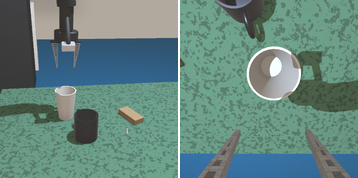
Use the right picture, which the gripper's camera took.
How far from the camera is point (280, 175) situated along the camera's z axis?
1483mm

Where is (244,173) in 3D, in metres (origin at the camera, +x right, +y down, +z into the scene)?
(-0.316, 1.093, 1.460)

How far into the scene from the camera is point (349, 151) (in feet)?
1.111

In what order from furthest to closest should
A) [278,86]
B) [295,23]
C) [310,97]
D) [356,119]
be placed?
[356,119] → [310,97] → [295,23] → [278,86]

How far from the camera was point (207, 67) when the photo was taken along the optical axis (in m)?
0.257

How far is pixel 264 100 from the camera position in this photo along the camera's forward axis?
284mm

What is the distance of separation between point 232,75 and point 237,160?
148.0 cm

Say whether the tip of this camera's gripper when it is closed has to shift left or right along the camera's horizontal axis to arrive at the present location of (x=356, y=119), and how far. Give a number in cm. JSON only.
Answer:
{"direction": "right", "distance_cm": 23.4}

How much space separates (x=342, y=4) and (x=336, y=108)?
233 millimetres

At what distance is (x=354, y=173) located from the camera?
148.7 cm

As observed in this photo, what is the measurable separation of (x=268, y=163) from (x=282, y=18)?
1.604 m

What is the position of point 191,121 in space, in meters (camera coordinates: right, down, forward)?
(-0.209, 0.088, 0.301)

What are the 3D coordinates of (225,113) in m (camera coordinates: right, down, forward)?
(-0.113, 0.063, 0.294)

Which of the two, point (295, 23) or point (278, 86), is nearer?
point (278, 86)

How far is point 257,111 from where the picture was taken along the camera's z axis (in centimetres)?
29.4

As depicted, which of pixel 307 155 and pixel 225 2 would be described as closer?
pixel 225 2

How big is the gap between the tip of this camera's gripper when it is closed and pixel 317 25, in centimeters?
23.8

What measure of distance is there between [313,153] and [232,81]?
23.3 cm

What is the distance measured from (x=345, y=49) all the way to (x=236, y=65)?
247mm

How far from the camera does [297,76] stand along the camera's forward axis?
0.160 meters

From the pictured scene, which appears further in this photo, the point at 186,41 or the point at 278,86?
the point at 186,41

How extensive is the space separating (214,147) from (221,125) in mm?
82

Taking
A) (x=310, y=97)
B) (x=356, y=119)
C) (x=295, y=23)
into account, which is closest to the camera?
(x=295, y=23)

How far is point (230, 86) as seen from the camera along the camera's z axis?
271 mm

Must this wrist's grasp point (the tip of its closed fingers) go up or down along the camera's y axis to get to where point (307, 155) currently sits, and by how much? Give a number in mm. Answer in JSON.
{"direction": "down", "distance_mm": 782}

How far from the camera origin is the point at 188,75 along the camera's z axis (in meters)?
0.262

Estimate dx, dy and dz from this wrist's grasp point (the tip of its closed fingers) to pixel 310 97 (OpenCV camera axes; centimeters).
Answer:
(10.2, -1.5, 18.6)
